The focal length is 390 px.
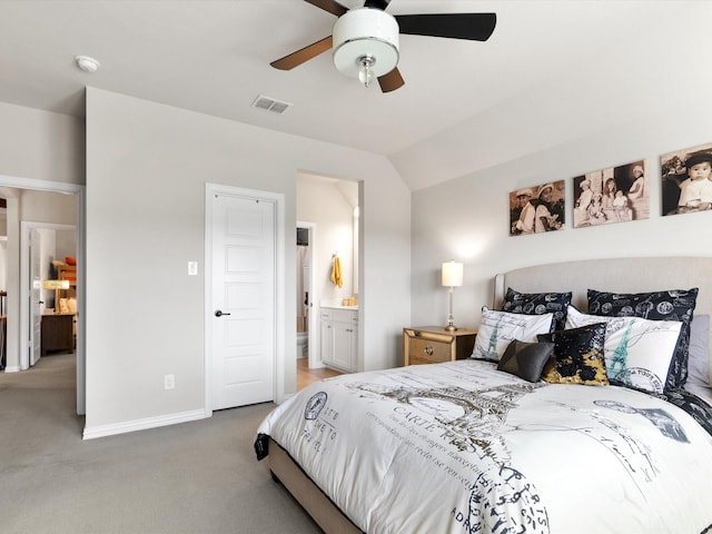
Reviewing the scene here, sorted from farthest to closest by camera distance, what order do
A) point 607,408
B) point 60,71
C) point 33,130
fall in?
1. point 33,130
2. point 60,71
3. point 607,408

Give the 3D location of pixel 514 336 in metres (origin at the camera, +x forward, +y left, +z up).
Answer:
(2.77, -1.11, -0.49)

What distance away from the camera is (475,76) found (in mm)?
2805

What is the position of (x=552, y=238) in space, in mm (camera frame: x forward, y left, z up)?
(3250, -1616, 233)

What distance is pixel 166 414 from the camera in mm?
3316

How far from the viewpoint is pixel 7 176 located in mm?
3201

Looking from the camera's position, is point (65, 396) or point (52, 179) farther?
point (65, 396)

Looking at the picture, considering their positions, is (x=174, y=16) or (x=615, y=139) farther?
(x=615, y=139)

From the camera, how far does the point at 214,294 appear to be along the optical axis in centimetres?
359

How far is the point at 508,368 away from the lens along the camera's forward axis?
243 centimetres

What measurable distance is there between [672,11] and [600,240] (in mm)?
1430

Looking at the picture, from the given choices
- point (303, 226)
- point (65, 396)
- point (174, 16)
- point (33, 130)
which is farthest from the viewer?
point (303, 226)

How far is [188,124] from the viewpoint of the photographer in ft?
11.4

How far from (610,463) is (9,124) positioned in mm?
4554

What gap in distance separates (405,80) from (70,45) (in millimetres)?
2189

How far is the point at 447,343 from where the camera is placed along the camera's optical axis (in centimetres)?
355

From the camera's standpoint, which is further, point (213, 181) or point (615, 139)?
point (213, 181)

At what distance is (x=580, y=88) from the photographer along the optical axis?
2768 mm

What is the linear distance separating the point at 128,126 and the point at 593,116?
360cm

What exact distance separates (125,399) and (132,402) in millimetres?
61

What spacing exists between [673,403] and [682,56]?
6.48 ft

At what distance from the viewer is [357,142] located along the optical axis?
4191 mm

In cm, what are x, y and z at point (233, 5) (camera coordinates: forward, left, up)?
(212, 66, 140)
